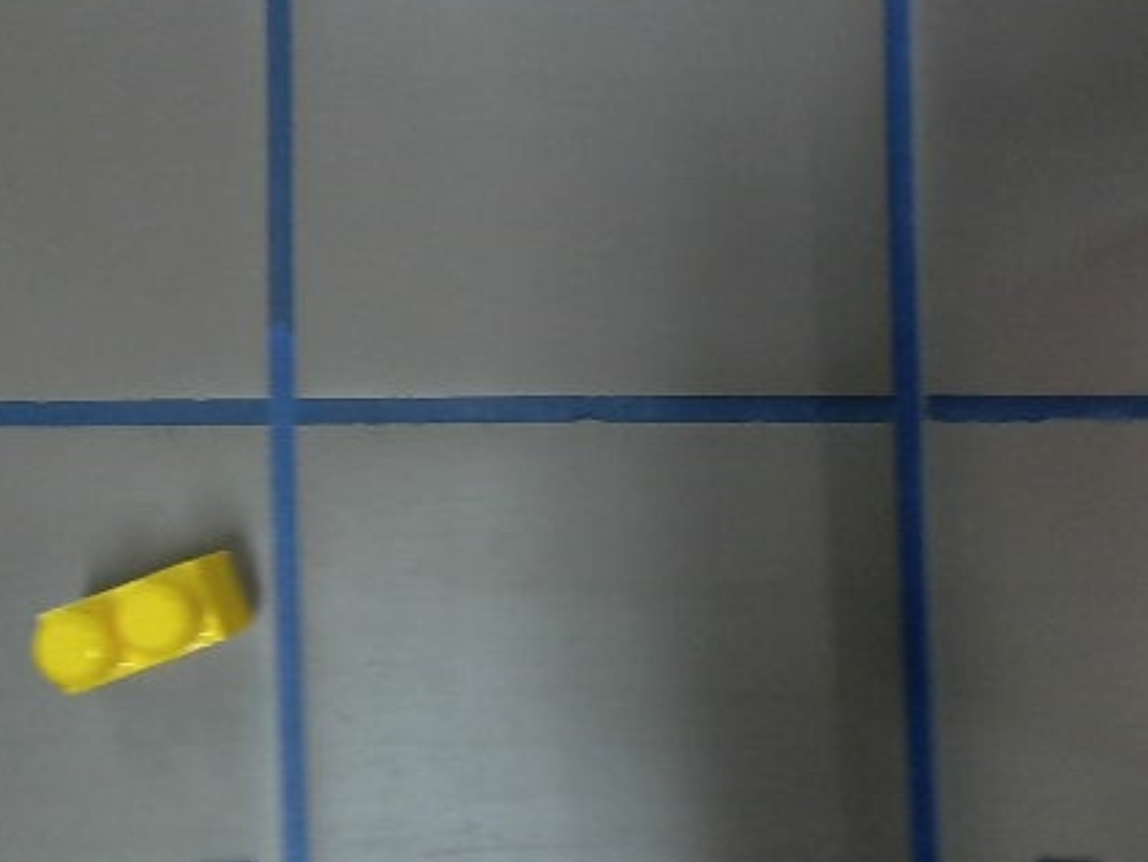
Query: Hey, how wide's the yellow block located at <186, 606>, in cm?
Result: 3.0
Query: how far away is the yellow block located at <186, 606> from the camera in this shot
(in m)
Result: 0.445
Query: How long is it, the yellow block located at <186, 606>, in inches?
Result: 3.0
